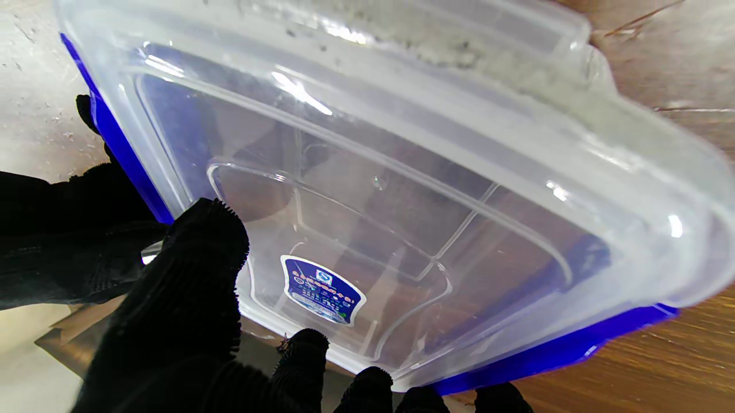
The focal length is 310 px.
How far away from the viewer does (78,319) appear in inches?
25.64

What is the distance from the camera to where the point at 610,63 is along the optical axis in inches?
3.32

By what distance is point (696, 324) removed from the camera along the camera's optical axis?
15.6 cm

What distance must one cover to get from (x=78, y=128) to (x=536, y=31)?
36.1cm

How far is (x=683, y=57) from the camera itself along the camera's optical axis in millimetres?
80

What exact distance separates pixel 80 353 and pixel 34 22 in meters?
0.628

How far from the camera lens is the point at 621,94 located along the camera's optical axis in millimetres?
93

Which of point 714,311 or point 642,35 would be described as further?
point 714,311

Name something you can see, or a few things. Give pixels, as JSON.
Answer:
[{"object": "clear lid", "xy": [401, 189]}, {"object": "small blue label", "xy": [322, 290]}]

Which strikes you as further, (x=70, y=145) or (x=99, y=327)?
(x=99, y=327)

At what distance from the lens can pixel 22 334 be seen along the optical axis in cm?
66.5

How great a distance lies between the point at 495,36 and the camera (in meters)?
0.081

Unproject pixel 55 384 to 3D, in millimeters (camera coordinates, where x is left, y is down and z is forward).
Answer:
(547, 296, 551)

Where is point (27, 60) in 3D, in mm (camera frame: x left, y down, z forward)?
(248, -119, 228)

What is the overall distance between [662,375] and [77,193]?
36.6 cm

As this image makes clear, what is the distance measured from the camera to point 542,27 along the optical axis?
3.10 inches

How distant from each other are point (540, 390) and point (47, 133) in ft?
1.842
